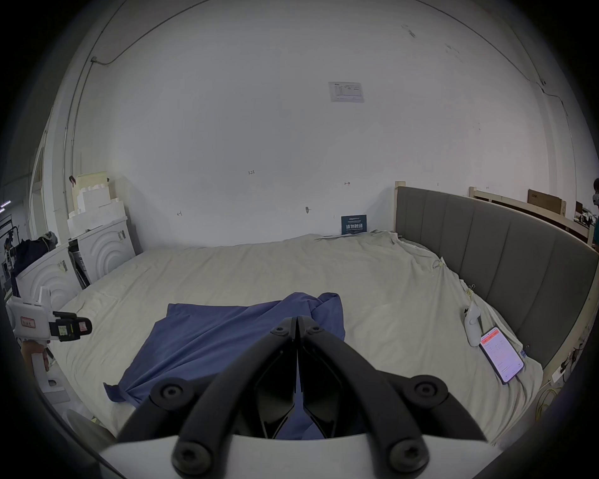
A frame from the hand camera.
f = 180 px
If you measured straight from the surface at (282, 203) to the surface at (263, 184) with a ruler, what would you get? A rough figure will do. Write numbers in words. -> Eighteen centimetres
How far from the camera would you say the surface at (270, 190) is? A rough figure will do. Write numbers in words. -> One hundred thirteen centimetres
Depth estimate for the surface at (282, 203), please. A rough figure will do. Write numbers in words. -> One hundred fifteen centimetres
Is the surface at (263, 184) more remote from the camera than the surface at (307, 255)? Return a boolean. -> True
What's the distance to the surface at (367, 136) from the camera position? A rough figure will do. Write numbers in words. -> Ninety-nine centimetres
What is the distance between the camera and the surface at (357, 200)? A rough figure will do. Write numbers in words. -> One hundred thirteen centimetres
